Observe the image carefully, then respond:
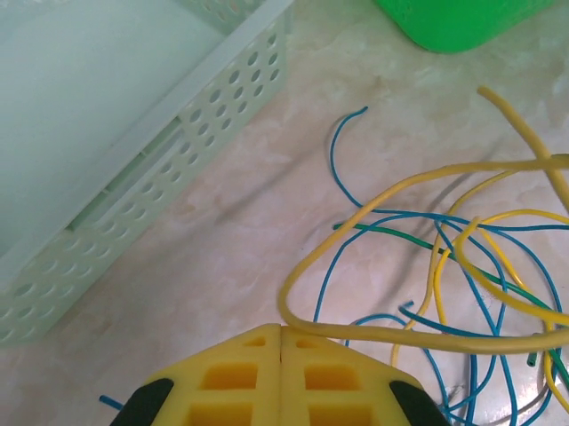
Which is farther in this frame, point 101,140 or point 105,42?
point 105,42

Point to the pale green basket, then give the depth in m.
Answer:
(222, 98), 0.188 m

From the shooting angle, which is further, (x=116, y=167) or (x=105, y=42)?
(x=105, y=42)

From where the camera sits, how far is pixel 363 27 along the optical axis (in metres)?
0.250

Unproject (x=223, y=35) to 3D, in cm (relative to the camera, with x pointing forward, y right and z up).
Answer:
(25.2, -4.0, 13.1)

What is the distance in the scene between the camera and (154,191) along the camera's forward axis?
19.7 centimetres

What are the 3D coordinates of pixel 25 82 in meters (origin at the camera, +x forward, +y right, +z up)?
(0.262, -0.192, 0.101)

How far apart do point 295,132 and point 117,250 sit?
134 millimetres

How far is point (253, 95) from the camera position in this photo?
0.704 feet

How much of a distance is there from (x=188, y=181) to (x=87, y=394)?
5.45 inches

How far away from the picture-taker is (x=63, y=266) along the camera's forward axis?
0.577ft

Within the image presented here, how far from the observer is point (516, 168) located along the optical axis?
8.37 inches

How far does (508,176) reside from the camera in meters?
0.212

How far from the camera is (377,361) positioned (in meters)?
0.071

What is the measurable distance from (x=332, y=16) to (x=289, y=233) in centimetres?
16.7

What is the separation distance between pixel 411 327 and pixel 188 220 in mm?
147

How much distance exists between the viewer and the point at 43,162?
242 millimetres
